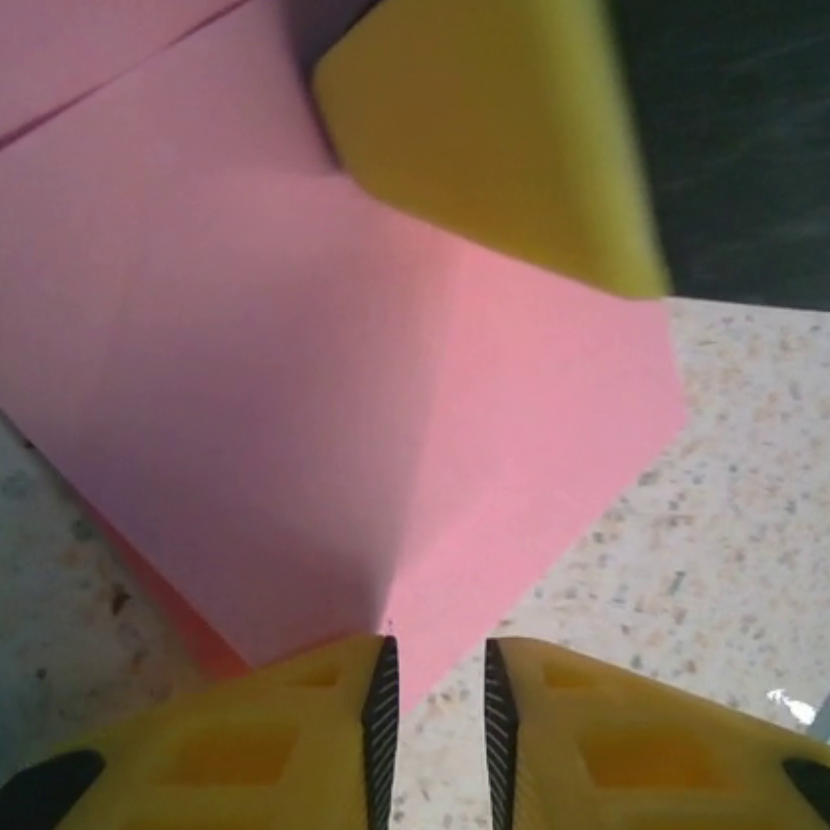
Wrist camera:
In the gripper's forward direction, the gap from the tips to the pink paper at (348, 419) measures 0.017 m.
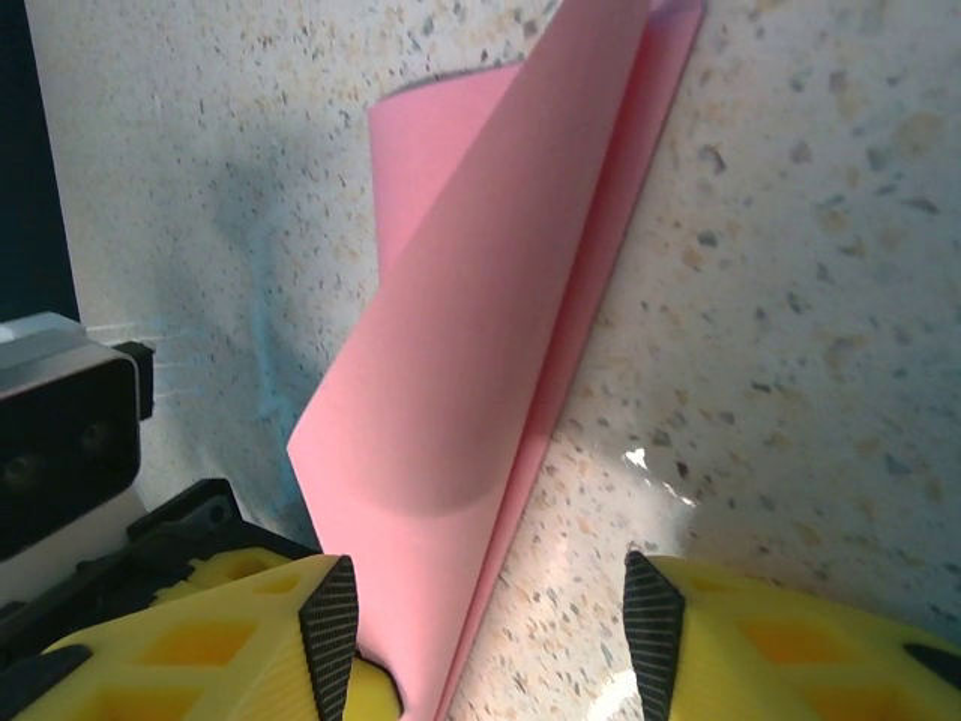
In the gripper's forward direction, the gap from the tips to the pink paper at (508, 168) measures 0.016 m.
